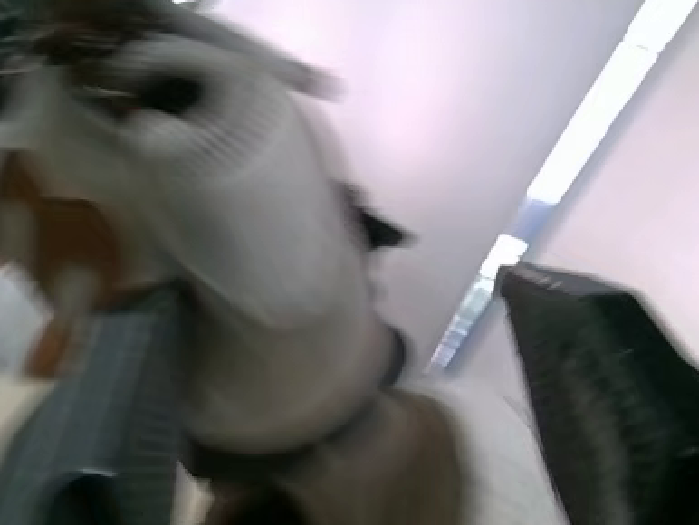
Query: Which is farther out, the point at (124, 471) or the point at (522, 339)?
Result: the point at (522, 339)
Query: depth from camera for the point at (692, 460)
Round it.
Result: 7 cm
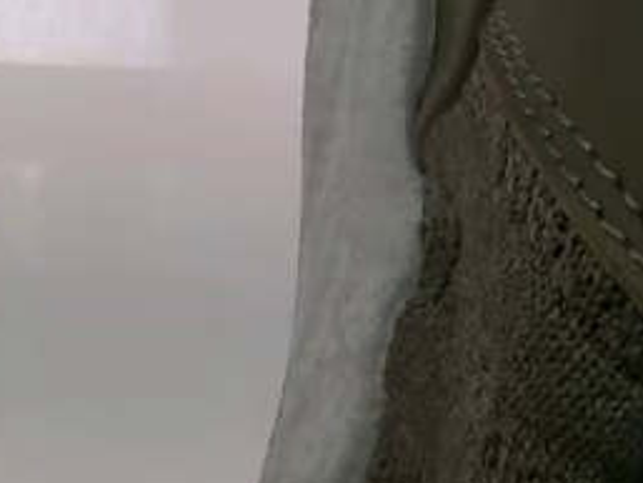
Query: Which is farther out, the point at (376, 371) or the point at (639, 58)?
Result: the point at (376, 371)
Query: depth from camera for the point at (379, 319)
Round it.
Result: 10 cm
